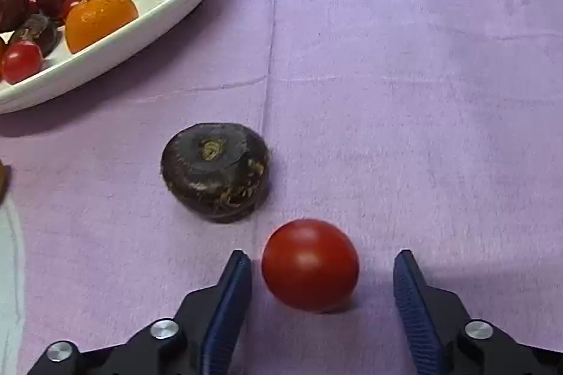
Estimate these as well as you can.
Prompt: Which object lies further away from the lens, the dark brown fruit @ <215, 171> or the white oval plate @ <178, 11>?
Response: white oval plate

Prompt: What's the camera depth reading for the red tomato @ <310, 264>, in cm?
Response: 10.2

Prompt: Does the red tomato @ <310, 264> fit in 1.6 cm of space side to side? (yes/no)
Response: No.

